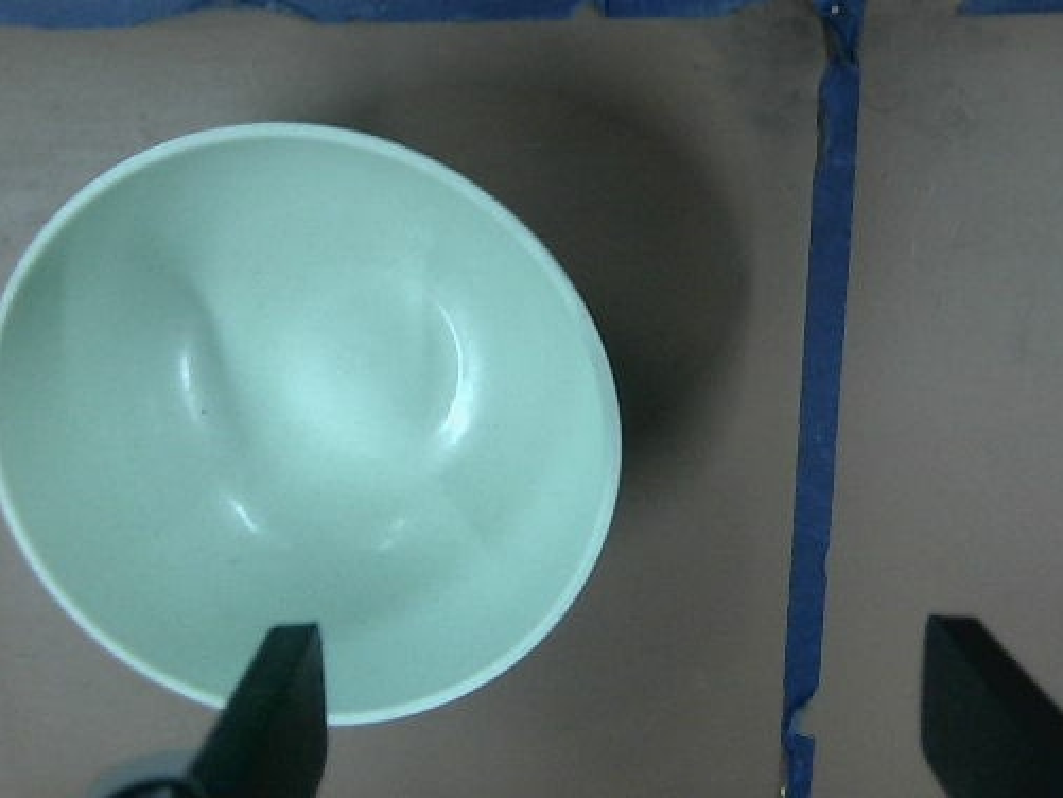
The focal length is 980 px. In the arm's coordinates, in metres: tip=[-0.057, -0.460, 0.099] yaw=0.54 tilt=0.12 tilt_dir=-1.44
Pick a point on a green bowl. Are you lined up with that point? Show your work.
Green bowl: pixel (298, 385)
Spot straight below the gripper: (614, 520)
Gap right in the image ≈ -0.082 m
Gap up in the image ≈ 0.014 m
Image right, in the arm's axes = (cos(yaw), sin(yaw)) = (cos(0.54), sin(0.54)) = (0.858, 0.514)
Image up, in the arm's axes = (-sin(yaw), cos(yaw)) = (-0.514, 0.858)
Move = gap right · image right + gap up · image up = -0.082 · (0.858, 0.514) + 0.014 · (-0.514, 0.858) = (-0.078, -0.030) m
Target = tip + move = (-0.057, -0.460) + (-0.078, -0.030) = (-0.135, -0.490) m
Length of the move = √((-0.078)² + (-0.030)²) = 0.084 m
Lined up (within 0.02 m)? 0.084 ≥ 0.02, so no
